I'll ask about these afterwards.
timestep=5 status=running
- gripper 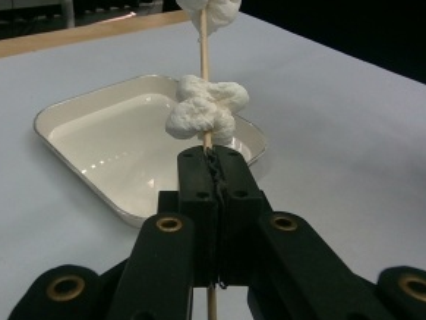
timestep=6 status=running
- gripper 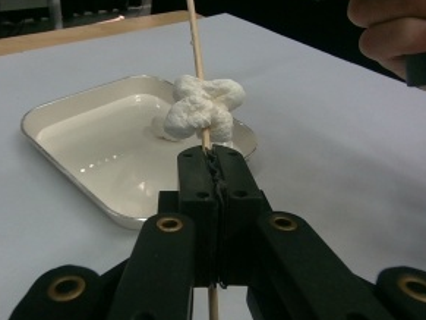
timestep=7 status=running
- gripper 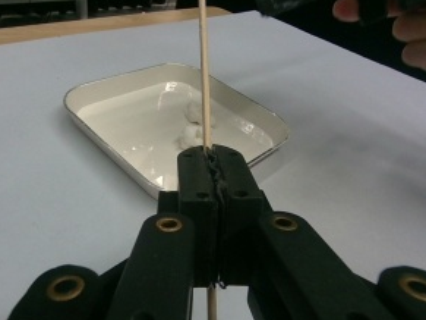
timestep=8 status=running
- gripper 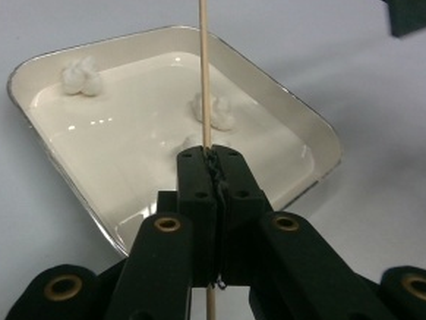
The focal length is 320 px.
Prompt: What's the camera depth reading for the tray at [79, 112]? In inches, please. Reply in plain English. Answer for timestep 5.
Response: 10.8 inches.

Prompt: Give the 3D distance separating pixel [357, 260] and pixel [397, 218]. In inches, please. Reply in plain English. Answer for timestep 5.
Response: That's roughly 2.5 inches.

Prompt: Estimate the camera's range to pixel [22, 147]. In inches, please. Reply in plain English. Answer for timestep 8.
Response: Around 6.1 inches.

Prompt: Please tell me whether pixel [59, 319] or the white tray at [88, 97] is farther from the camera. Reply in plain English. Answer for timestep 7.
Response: The white tray at [88, 97] sits farther back.

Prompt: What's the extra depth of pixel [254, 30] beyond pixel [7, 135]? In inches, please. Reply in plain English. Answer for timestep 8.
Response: 5.8 inches.

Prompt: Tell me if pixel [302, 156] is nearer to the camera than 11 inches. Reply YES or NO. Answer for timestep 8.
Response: YES

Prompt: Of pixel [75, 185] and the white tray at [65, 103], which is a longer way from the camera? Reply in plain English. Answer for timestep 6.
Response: My answer is the white tray at [65, 103].

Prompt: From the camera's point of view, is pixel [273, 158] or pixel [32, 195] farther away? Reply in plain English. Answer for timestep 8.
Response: My answer is pixel [273, 158].

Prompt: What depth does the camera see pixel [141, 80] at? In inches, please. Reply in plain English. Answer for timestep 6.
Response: 12.6 inches from the camera.

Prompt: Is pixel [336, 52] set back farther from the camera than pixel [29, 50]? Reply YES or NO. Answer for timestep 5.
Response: YES

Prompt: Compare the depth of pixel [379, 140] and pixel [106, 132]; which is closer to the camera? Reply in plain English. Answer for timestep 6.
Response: That would be pixel [106, 132].

